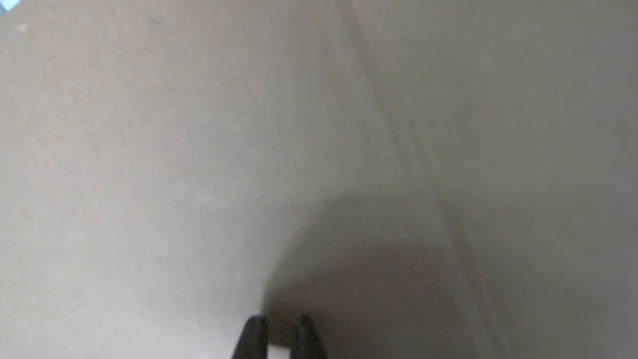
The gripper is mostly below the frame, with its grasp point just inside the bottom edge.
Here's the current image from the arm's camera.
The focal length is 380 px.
Input: how do i move the hand so it points straight at the cardboard at pixel (361, 93), left/right and up/down
Output: 17 mm right, 56 mm up
Input: How far ahead of the fingertips, along the approach axis, is the cardboard at pixel (361, 93)?
Output: 15 mm
